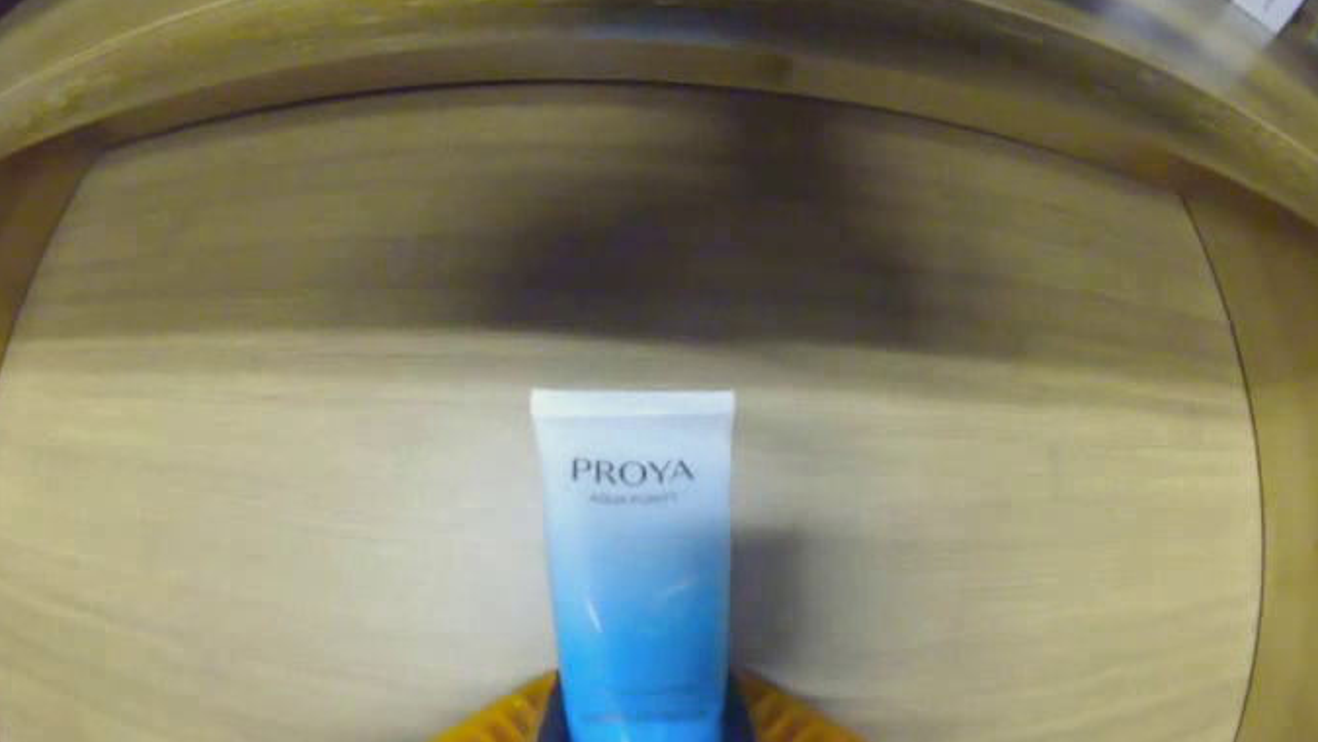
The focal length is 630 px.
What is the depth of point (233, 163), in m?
0.15
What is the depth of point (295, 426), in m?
0.14
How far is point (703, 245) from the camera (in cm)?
15.0
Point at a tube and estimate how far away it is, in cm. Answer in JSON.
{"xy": [631, 442], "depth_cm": 10.1}
